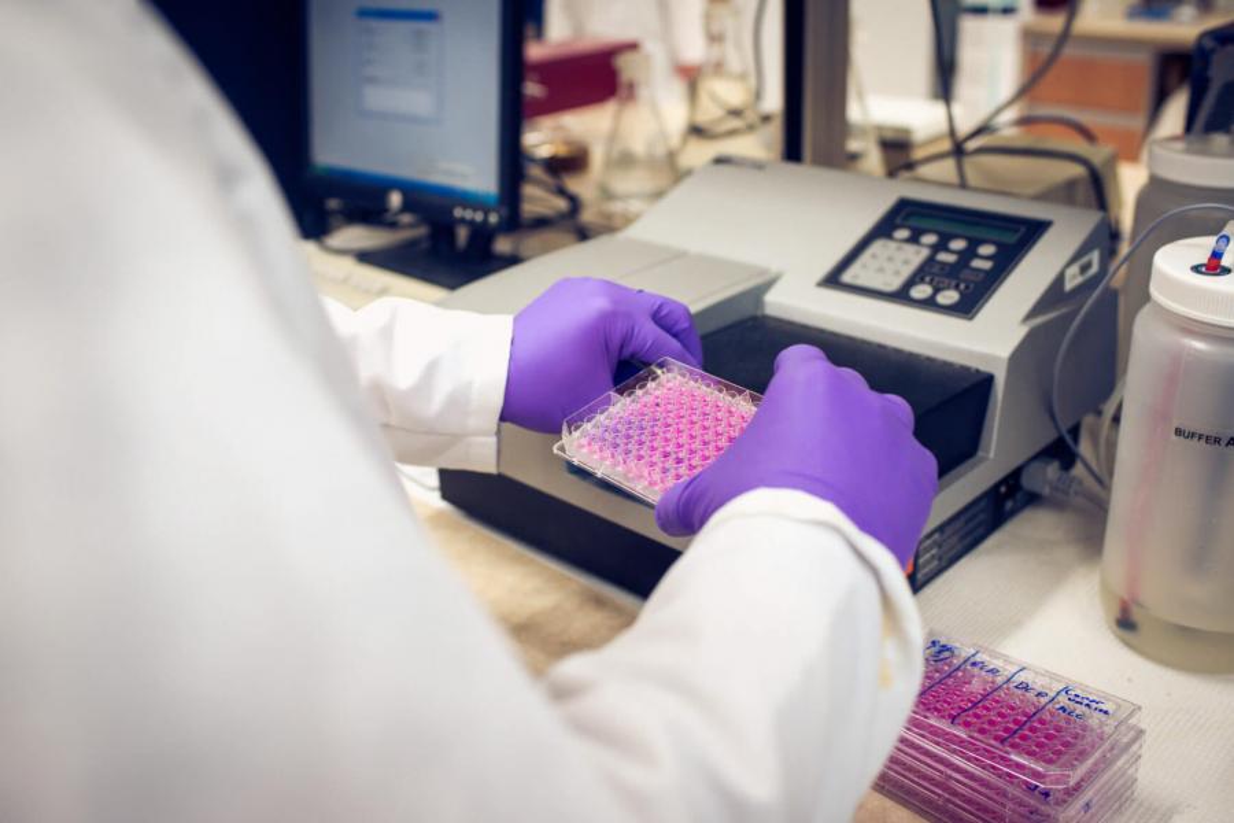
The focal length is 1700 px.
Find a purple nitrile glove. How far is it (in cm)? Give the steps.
Position in the image: (820, 456)
Edge pixels: (669, 488), (933, 456)
Apparent size = √((933 - 669)² + (488 - 456)²) = 266 px
True size ≈ 13.9 cm
Depth = focal length · true size / apparent size = 1700 · 13.9 / 266 = 88.8 cm
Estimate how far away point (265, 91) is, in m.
1.621
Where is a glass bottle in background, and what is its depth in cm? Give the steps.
Position in the image: (635, 141)
Edge pixels: (635, 51), (636, 214)
Apparent size = √((636 - 635)² + (214 - 51)²) = 163 px
True size ≈ 16.0 cm
Depth = focal length · true size / apparent size = 1700 · 16.0 / 163 = 166.9 cm
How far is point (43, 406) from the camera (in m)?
0.674
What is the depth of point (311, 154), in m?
1.614
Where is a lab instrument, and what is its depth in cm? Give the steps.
Position in the image: (853, 303)
Edge pixels: (442, 473), (1111, 298)
Apparent size = √((1111 - 442)² + (473 - 298)²) = 692 px
True size ≈ 45.4 cm
Depth = focal length · true size / apparent size = 1700 · 45.4 / 692 = 111.5 cm
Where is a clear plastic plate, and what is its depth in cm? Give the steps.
Position in the image: (1012, 715)
Edge pixels: (922, 687), (1108, 742)
Apparent size = √((1108 - 922)² + (742 - 687)²) = 194 px
True size ≈ 10.4 cm
Depth = focal length · true size / apparent size = 1700 · 10.4 / 194 = 91.1 cm
